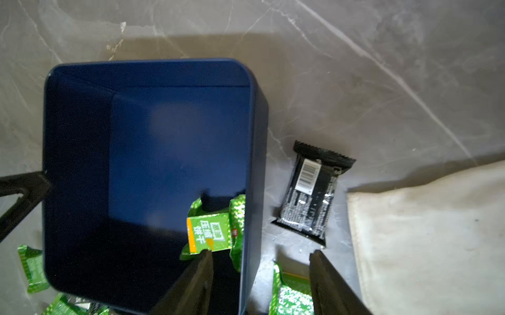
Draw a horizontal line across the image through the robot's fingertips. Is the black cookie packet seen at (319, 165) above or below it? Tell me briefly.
In the image, the black cookie packet seen at (319, 165) is above the robot's fingertips.
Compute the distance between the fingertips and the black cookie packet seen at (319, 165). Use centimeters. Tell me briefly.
10 cm, roughly.
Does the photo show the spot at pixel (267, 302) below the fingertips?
Yes.
